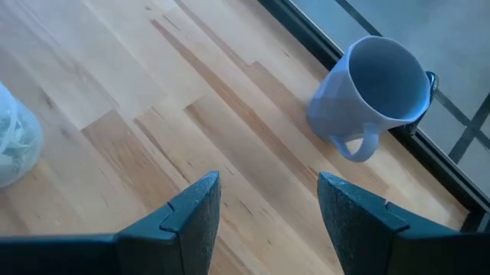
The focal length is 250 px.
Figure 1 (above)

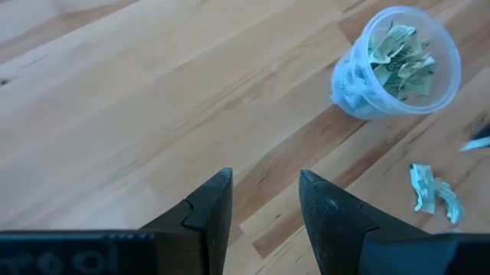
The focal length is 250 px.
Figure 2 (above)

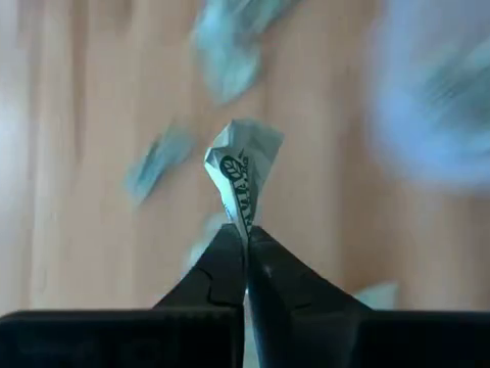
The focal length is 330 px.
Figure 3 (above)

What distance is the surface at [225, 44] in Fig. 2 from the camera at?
approx. 29.0 cm

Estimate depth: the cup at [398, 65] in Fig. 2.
approx. 24.1 cm

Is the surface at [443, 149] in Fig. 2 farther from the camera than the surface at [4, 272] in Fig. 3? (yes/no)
yes

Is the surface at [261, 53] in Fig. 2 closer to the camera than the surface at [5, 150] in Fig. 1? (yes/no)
no

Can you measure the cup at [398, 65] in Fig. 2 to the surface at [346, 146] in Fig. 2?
approx. 10.4 cm

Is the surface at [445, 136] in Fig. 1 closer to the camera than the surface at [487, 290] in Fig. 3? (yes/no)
no

